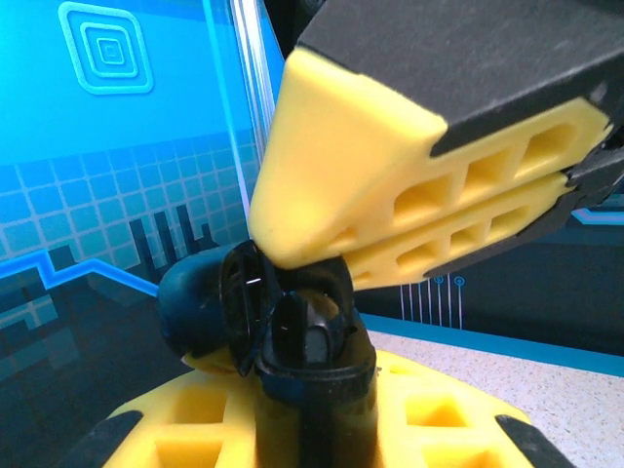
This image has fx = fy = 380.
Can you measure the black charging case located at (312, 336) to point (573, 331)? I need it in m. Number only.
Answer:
0.69
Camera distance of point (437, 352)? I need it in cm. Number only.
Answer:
63
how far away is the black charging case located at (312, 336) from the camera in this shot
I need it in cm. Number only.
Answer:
6
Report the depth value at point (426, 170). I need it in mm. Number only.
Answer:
55
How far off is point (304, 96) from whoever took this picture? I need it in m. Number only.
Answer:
0.06
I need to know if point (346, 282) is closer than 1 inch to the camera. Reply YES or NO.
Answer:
NO
